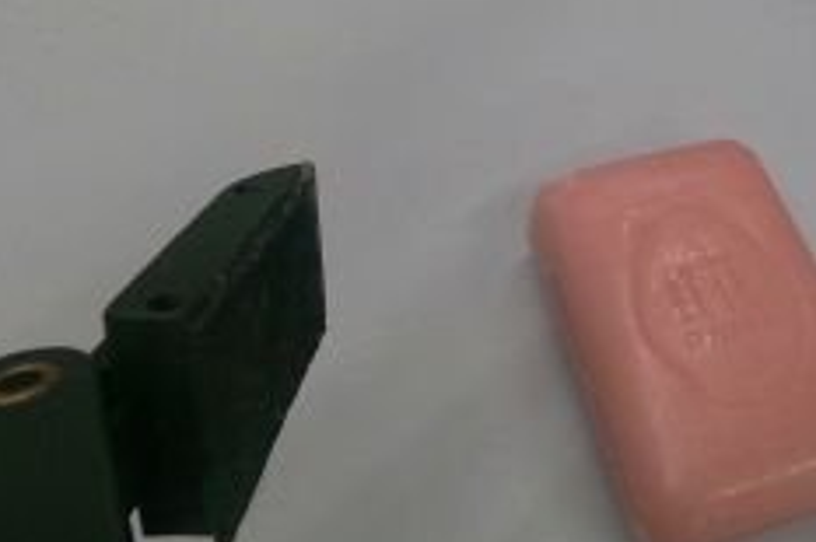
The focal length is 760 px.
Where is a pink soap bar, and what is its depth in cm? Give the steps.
Position in the image: (751, 428)
Edge pixels: (655, 156), (784, 518)
Apparent size = √((784 − 655)² + (518 − 156)²) = 384 px
True size ≈ 7.3 cm
Depth = focal length × true size ÷ apparent size = 760 × 7.3 ÷ 384 = 14.4 cm
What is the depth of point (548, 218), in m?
0.157
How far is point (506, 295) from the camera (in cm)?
17.5
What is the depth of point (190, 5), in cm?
22.4
